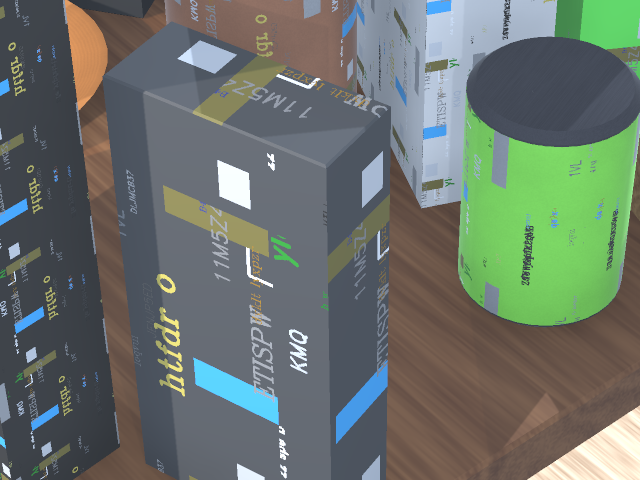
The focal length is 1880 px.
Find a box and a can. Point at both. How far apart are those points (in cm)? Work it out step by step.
Box: pixel (252, 261), depth ≈ 65.7 cm
Can: pixel (547, 180), depth ≈ 77.4 cm
Offset across the image ≈ 12.1 cm
Depth offset = 77.4 − 65.7 = 11.7 cm
Total distance = √(offset across the image² + depth offset²) = √(12.1² + 11.7²) = 16.8 cm
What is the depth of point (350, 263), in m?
0.649
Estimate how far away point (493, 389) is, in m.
0.806
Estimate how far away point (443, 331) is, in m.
0.833
